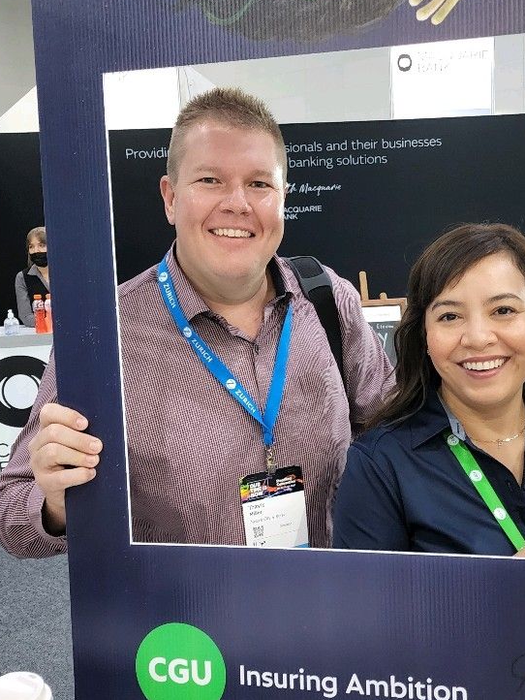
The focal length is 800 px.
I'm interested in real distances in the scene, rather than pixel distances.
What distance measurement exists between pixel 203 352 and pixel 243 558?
9.7 inches

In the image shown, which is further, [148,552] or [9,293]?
[9,293]

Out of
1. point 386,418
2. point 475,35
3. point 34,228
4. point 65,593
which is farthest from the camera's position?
point 34,228

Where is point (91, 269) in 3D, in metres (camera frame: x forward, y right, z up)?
(0.91, -0.19, 0.09)

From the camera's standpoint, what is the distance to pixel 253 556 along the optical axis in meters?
0.90

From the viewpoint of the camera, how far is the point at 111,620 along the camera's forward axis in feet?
3.10

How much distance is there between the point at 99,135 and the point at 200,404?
0.32 m

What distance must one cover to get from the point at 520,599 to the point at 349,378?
1.02 ft

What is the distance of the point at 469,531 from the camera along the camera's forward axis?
0.86 metres

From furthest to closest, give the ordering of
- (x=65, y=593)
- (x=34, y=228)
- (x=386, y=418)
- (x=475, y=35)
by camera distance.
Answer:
(x=34, y=228)
(x=65, y=593)
(x=386, y=418)
(x=475, y=35)

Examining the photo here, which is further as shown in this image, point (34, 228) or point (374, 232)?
point (34, 228)

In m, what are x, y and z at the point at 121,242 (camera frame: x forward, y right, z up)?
(0.90, -0.16, 0.12)

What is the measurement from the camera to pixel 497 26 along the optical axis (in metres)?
0.77

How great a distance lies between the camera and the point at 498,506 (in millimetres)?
867

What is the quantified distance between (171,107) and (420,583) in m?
0.58

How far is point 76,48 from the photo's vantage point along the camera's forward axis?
882 millimetres

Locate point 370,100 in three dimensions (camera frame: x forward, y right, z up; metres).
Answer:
(0.84, 0.11, 0.26)

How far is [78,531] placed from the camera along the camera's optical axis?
3.10ft

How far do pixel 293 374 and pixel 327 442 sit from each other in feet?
0.30

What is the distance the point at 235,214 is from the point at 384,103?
0.20 m

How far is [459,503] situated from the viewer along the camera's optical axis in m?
0.88

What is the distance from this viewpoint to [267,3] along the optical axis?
0.82 m

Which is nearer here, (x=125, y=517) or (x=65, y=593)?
(x=125, y=517)
